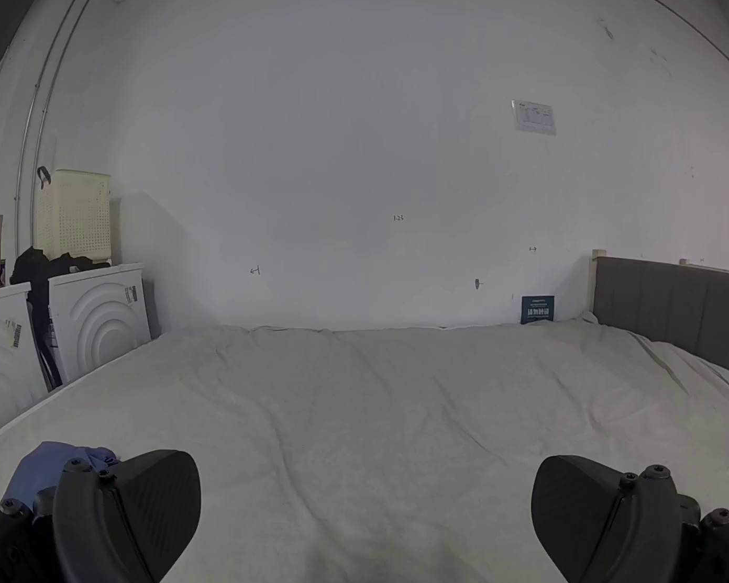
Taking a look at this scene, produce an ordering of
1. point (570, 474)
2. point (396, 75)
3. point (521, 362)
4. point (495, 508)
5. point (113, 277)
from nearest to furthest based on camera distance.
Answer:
point (570, 474), point (495, 508), point (521, 362), point (113, 277), point (396, 75)

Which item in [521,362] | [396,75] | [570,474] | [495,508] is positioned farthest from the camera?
[396,75]

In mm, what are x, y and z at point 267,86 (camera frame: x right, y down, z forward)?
(-454, -969, 1149)

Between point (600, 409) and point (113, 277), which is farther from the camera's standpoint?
point (113, 277)

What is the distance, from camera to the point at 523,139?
3.683 ft

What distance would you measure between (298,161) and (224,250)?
0.52 m

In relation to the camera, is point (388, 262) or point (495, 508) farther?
point (388, 262)

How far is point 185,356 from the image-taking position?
85.3cm

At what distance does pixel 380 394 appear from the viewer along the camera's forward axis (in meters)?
0.64

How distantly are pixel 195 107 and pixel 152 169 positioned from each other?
1.297 feet

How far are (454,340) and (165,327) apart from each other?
1.42m

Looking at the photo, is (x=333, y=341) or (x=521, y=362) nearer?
(x=521, y=362)

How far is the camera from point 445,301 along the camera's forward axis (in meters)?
1.25

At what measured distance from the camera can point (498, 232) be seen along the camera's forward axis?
119.4 cm

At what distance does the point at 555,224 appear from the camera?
1.17 metres

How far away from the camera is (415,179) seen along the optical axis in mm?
1186

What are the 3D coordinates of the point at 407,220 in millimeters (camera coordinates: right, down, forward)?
(178, -296, 1212)

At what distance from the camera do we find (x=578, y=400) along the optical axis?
1.676 ft

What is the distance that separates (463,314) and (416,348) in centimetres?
41.6

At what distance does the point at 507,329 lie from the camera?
109.0cm

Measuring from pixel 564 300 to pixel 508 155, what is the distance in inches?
28.22

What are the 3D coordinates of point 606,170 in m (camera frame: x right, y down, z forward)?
(1.209, -0.634, 1.101)

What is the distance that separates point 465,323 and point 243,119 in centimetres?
138.6
